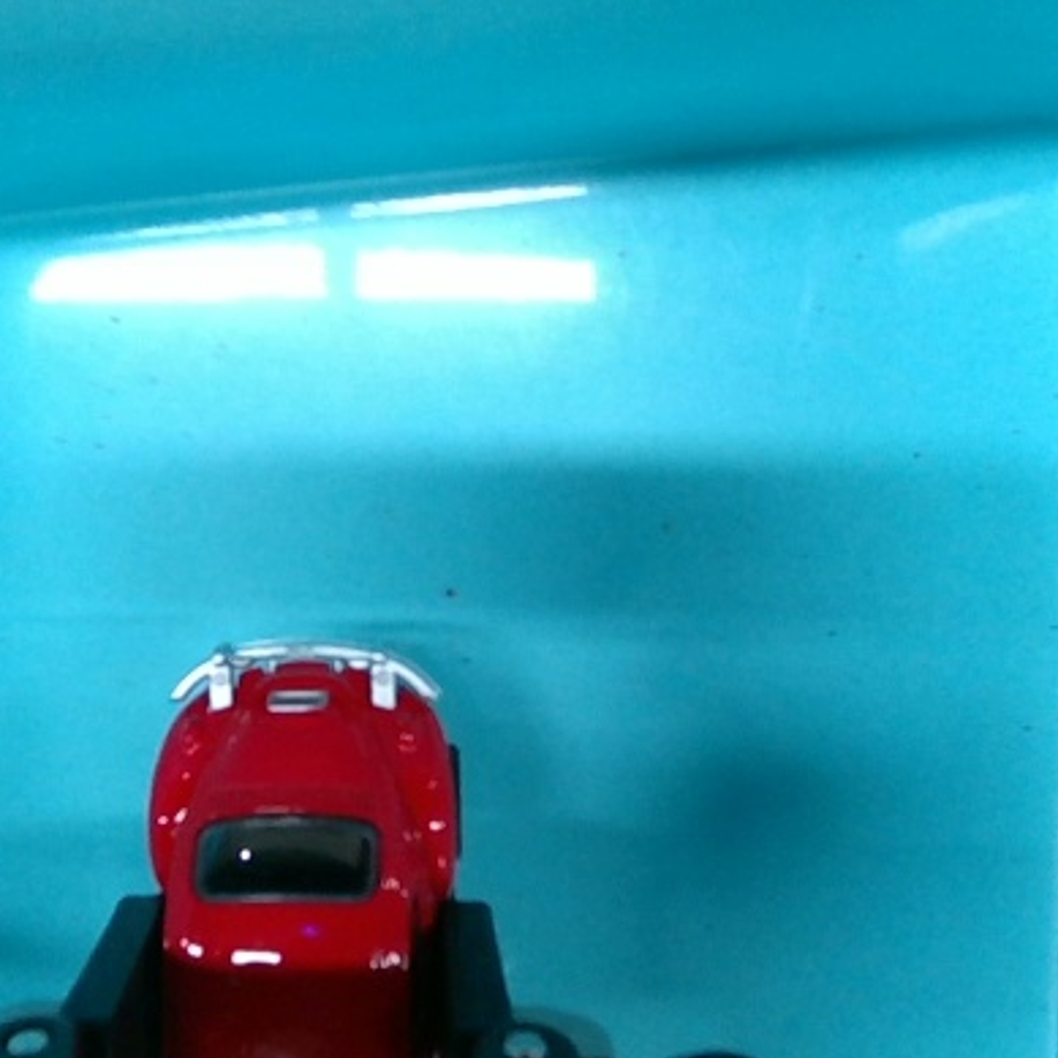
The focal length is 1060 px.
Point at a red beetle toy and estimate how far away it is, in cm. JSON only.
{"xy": [297, 863], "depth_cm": 13.7}
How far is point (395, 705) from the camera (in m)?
0.155
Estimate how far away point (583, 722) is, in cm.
20.1
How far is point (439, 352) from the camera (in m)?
0.190
